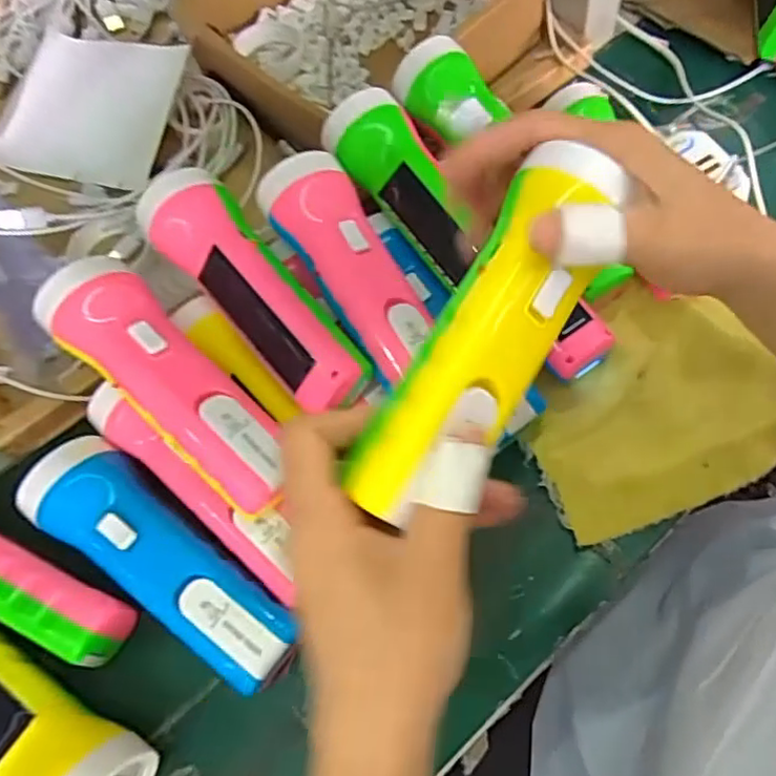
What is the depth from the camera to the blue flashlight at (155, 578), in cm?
34.5
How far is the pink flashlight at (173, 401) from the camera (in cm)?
34.1
